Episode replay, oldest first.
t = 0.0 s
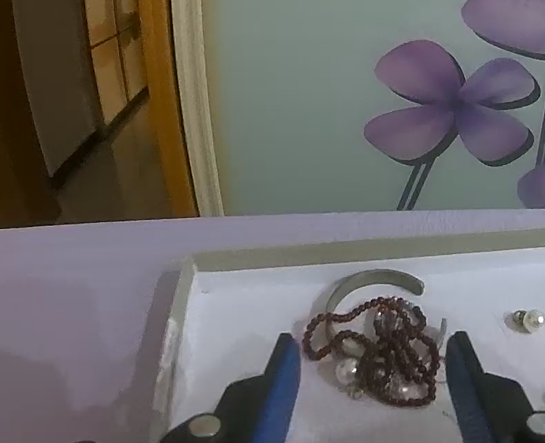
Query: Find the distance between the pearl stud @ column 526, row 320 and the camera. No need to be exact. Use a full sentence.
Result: From the lens, the pearl stud @ column 526, row 320 is about 0.20 meters away.
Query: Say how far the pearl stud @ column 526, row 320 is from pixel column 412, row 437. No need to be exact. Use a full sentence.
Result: Pixel column 412, row 437 lies at a distance from the pearl stud @ column 526, row 320 of about 0.10 meters.
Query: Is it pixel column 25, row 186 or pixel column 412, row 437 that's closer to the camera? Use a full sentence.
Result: Comparing pixel column 25, row 186 and pixel column 412, row 437, the smaller distance from the camera belongs to pixel column 412, row 437.
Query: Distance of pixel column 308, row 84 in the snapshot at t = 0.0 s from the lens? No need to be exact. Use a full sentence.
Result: Pixel column 308, row 84 in the snapshot at t = 0.0 s has a depth from the camera of 0.59 meters.
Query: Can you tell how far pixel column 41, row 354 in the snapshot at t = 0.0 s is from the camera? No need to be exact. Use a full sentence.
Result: Pixel column 41, row 354 in the snapshot at t = 0.0 s lies at roughly 0.22 meters from the camera.
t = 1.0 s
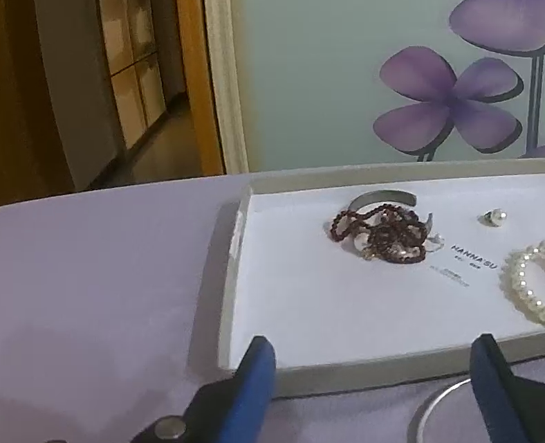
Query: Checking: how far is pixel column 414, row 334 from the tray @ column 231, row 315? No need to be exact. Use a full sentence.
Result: The 3D distance between pixel column 414, row 334 and the tray @ column 231, row 315 comes to 0.10 meters.
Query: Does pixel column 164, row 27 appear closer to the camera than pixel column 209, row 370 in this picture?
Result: no
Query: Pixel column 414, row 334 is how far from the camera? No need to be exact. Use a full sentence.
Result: By my estimate, pixel column 414, row 334 is 0.21 meters from the camera.
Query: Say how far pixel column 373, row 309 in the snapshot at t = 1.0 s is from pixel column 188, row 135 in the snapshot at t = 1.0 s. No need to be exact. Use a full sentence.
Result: A string stretched from pixel column 373, row 309 in the snapshot at t = 1.0 s to pixel column 188, row 135 in the snapshot at t = 1.0 s would measure 2.95 meters.
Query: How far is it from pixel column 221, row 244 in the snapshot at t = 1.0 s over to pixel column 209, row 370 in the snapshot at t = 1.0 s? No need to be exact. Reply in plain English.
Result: Straight-line distance, pixel column 221, row 244 in the snapshot at t = 1.0 s to pixel column 209, row 370 in the snapshot at t = 1.0 s: 0.12 meters.
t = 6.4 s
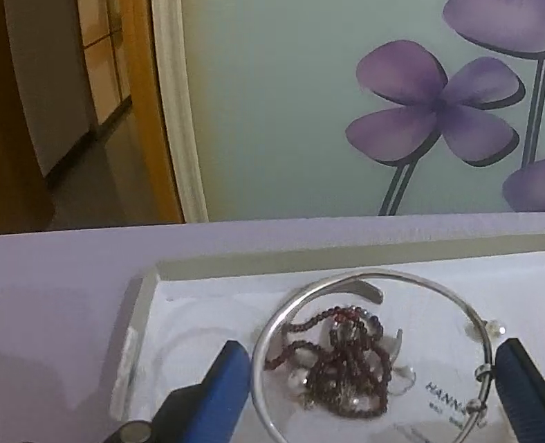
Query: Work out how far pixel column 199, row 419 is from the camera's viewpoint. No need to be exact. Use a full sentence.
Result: By my estimate, pixel column 199, row 419 is 0.09 meters from the camera.
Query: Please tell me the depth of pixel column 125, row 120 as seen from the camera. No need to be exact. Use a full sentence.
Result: The distance between the camera and pixel column 125, row 120 comes out to 2.74 meters.
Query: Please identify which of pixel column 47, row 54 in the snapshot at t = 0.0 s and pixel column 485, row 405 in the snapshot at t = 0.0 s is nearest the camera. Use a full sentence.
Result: Comparing pixel column 47, row 54 in the snapshot at t = 0.0 s with pixel column 485, row 405 in the snapshot at t = 0.0 s, the nearer to the camera is pixel column 485, row 405 in the snapshot at t = 0.0 s.
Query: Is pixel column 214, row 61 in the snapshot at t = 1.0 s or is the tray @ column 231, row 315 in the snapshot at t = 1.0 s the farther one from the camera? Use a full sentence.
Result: From the camera's viewpoint, the farther of pixel column 214, row 61 in the snapshot at t = 1.0 s and the tray @ column 231, row 315 in the snapshot at t = 1.0 s is pixel column 214, row 61 in the snapshot at t = 1.0 s.
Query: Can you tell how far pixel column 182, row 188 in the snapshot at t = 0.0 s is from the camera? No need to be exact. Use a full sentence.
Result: From the lens, pixel column 182, row 188 in the snapshot at t = 0.0 s is about 0.66 meters away.
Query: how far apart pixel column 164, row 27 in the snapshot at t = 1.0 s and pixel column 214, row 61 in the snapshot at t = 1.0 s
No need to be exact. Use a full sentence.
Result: The segment joining pixel column 164, row 27 in the snapshot at t = 1.0 s and pixel column 214, row 61 in the snapshot at t = 1.0 s has a length of 2.99 meters.
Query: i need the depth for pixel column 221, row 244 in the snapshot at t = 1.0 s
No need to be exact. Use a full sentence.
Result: The camera is separated from pixel column 221, row 244 in the snapshot at t = 1.0 s by 0.32 meters.
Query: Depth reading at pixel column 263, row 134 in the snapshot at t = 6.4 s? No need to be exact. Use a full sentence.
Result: The camera sees pixel column 263, row 134 in the snapshot at t = 6.4 s at a depth of 0.64 meters.
